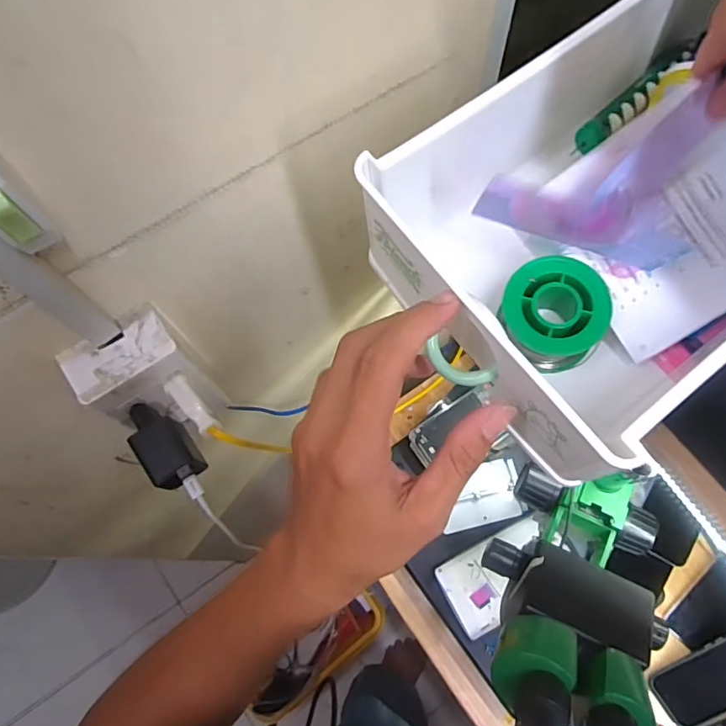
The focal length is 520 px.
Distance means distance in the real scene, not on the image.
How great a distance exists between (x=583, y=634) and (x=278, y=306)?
37.6 centimetres

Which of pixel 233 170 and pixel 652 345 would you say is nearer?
pixel 652 345

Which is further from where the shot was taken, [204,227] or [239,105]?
[204,227]

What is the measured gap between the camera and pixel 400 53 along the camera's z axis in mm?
325

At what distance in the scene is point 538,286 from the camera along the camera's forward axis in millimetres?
270

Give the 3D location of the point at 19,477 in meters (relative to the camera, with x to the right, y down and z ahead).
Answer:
(-0.274, 0.094, 0.428)

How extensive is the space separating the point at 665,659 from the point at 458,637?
0.872ft

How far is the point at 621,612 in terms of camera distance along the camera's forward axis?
0.41 m

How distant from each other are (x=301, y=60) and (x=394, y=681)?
0.92 meters

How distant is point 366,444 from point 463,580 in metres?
0.51

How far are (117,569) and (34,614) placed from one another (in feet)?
0.64

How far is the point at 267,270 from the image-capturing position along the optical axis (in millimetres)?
425

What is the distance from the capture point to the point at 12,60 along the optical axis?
21.9 centimetres

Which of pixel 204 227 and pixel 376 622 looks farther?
pixel 376 622

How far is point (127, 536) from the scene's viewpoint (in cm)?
68.0

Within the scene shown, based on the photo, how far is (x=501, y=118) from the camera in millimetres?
270

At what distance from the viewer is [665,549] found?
24.27 inches

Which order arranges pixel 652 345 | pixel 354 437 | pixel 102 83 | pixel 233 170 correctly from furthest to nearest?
pixel 233 170 → pixel 652 345 → pixel 102 83 → pixel 354 437

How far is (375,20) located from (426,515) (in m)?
0.26

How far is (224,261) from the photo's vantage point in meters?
0.39

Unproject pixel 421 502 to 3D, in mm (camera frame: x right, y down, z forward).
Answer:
(27, 65, 231)

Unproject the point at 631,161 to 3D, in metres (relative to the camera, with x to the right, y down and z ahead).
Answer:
(0.124, -0.091, 0.244)

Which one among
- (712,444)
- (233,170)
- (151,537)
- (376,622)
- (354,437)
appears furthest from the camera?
(376,622)
